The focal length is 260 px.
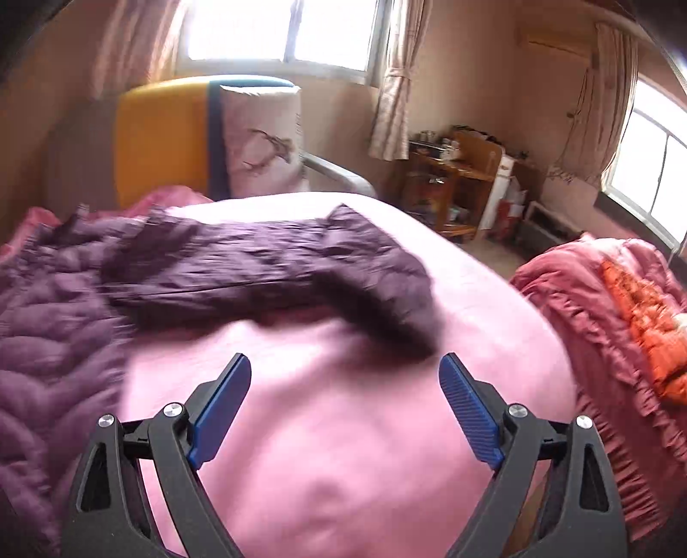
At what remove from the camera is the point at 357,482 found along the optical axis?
10.3 cm

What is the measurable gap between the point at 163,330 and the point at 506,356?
0.269 m

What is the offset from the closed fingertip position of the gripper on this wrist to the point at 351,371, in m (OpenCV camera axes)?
(0.004, 0.016, 0.033)

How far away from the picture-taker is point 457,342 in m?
0.195

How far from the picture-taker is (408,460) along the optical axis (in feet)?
0.377

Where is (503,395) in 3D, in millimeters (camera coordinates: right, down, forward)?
(114, 77, 153)

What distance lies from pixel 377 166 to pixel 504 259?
1.091 m

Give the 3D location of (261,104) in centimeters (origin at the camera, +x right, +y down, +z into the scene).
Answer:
(-27.4, -61.4, 70.2)

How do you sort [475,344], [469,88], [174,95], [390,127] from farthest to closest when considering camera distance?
1. [469,88]
2. [390,127]
3. [174,95]
4. [475,344]

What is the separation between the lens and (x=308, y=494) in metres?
0.095

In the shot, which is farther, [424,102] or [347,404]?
[424,102]

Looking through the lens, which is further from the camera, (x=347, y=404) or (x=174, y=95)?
(x=174, y=95)

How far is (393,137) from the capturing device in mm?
1246

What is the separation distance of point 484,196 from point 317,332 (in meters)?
1.798

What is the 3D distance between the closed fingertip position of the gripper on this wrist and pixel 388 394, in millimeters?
44

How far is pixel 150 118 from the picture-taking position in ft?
1.923

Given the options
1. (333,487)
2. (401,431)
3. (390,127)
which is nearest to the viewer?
(333,487)

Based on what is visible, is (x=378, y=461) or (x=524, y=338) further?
(x=524, y=338)

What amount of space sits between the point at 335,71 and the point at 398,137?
0.524 m

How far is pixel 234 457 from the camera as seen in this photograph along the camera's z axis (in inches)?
4.06

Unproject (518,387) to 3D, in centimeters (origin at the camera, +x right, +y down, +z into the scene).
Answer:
(13.3, 7.6, 15.9)

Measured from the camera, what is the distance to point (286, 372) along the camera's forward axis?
0.154 meters

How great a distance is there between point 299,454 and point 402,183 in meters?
1.787

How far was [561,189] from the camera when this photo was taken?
1.622 meters

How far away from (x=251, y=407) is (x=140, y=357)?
88mm

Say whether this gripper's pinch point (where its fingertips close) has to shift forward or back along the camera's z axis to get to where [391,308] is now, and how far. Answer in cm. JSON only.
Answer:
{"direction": "forward", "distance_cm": 4.8}

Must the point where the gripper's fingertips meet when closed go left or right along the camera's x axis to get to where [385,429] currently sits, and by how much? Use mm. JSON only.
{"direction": "right", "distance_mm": 22}
